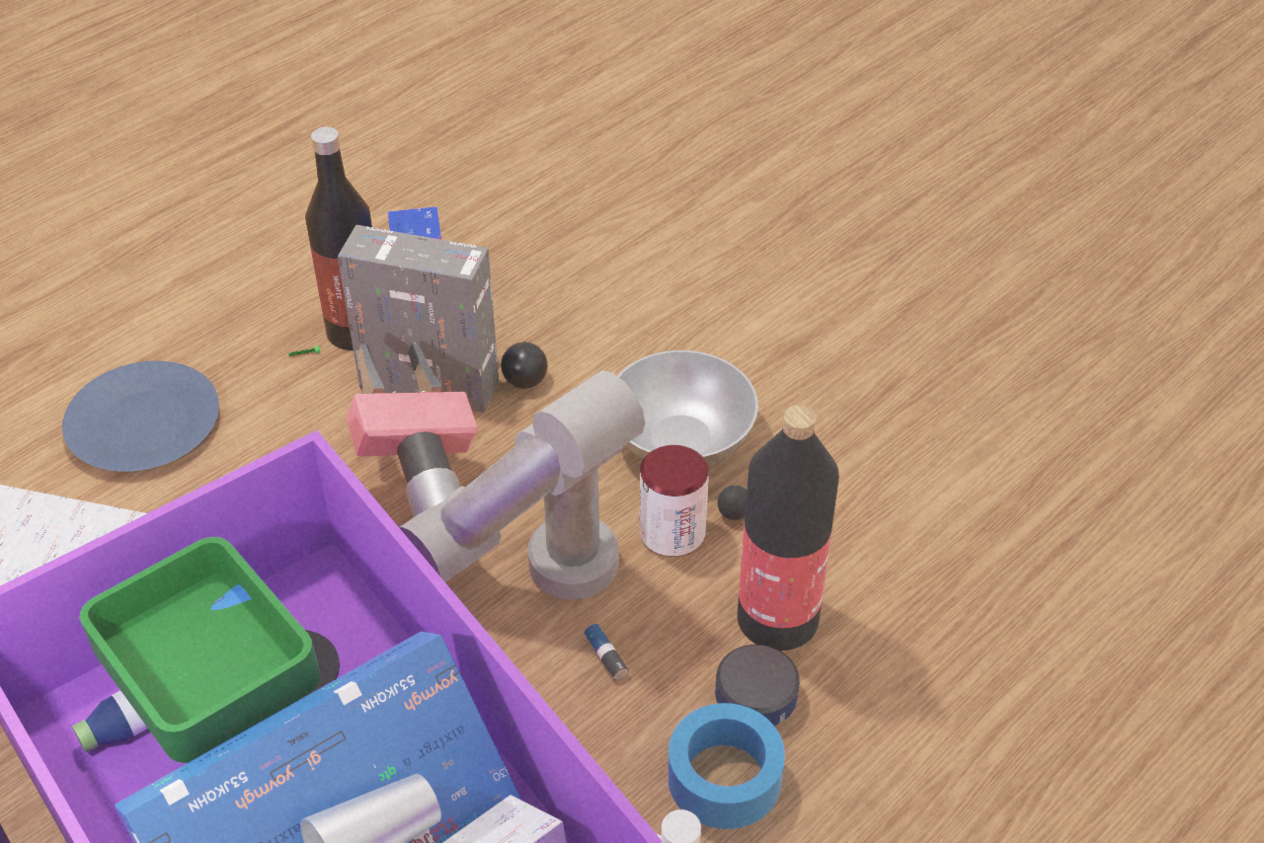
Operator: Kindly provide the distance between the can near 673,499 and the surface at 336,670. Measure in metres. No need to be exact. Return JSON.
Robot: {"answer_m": 0.4}
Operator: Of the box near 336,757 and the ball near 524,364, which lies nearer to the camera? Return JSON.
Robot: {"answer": "box"}
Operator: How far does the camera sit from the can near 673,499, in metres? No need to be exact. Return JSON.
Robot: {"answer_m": 1.8}
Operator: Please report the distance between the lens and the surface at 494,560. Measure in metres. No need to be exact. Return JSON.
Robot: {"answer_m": 1.8}
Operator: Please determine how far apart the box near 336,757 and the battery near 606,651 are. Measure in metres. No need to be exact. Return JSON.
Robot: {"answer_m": 0.3}
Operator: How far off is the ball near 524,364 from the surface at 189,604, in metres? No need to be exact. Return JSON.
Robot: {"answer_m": 0.5}
